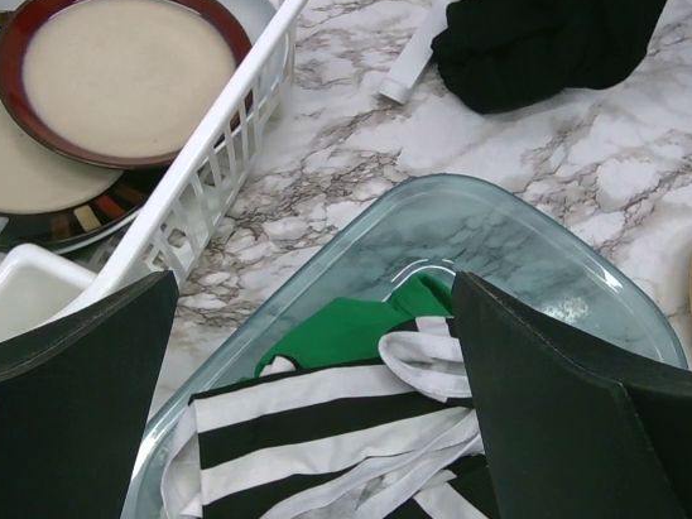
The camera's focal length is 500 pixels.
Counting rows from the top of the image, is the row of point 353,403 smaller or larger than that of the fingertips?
larger
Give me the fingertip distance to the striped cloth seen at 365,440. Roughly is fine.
171 mm
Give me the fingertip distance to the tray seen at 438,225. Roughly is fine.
311 mm
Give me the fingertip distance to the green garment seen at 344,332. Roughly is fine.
197 mm
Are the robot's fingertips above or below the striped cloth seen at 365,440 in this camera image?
above
